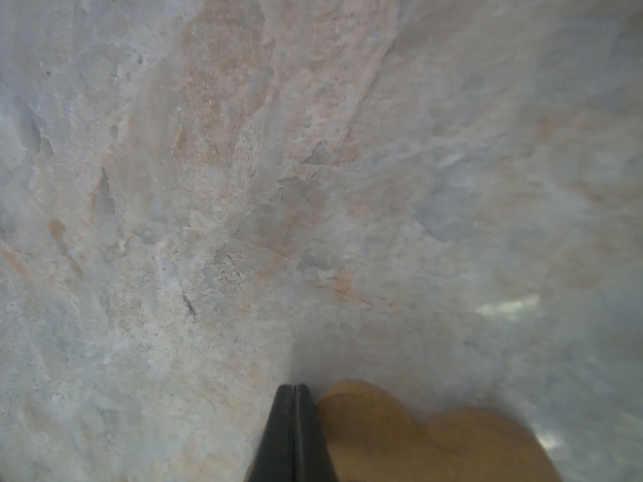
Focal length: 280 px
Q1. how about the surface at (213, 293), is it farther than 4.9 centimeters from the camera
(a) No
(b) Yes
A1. (b) Yes

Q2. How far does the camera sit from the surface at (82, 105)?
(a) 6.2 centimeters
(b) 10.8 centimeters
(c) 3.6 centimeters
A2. (b) 10.8 centimeters

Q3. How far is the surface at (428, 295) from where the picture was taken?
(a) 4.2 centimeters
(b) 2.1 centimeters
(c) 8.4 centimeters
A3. (c) 8.4 centimeters

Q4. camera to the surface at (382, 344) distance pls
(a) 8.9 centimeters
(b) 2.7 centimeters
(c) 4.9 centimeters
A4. (a) 8.9 centimeters

